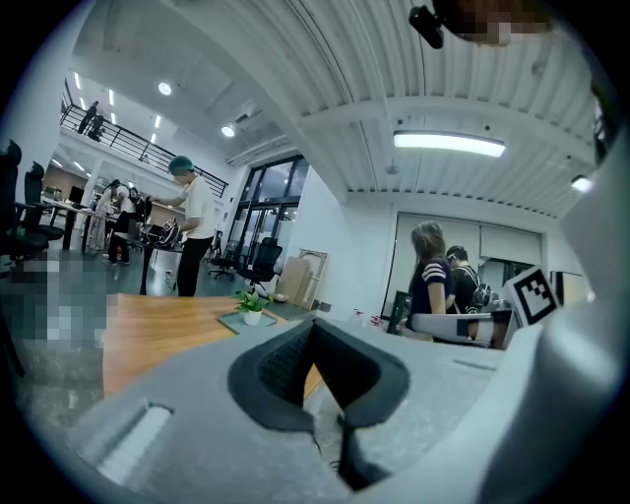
- Tell me if pixel [276, 285] is nearer to the camera than 2 meters. Yes or no?
- no
- Camera distance of pixel [261, 170]? Answer in a sentence.
- Pixel [261, 170] appears at a camera distance of 5.59 meters.
- I want to know how far pixel [442, 208] is from the camera. Answer in a sentence.
- Measured from the camera, pixel [442, 208] is 2.29 meters away.
- Is it pixel [225, 235] or pixel [286, 193] that's farther from the camera? Answer in a sentence.
- Depth comparison of pixel [225, 235] and pixel [286, 193]: the farther is pixel [225, 235].
- how far away is pixel [290, 306] from the camera in this shot
Answer in a sentence.
- The depth of pixel [290, 306] is 2.79 meters.
- Report the depth value at pixel [303, 149]. Answer in a sentence.
- Along the camera's viewing axis, pixel [303, 149] is 1.76 meters out.
